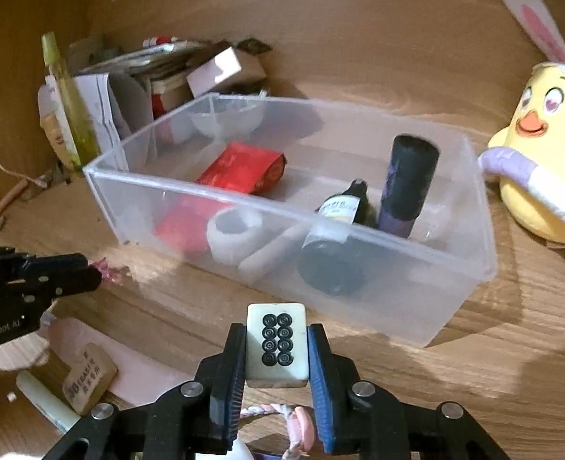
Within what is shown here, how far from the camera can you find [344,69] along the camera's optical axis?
1.052ft

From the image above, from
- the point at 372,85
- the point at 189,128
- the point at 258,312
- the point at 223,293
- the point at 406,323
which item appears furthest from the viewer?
the point at 372,85

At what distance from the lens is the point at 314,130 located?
263 millimetres

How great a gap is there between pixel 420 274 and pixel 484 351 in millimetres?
92

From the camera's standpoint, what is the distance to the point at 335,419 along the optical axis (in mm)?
62

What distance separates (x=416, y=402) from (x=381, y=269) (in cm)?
7.8

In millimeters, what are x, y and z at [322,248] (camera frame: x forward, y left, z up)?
(134, -18, -8)

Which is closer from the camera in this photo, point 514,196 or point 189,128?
point 514,196

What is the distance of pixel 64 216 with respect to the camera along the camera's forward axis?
27.7cm

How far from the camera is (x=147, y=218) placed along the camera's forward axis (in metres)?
0.190

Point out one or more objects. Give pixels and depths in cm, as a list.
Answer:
- mahjong tile (277, 343): 10.5 cm

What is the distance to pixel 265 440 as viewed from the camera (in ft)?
0.382

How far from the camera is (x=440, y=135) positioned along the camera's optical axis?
0.695ft

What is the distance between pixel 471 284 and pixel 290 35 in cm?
34.7

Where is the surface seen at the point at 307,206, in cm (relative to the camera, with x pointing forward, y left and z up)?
(25.5, -2.2, 2.1)

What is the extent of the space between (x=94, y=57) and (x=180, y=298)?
461 mm

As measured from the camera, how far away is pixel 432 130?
0.699ft

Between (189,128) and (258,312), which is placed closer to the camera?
(258,312)
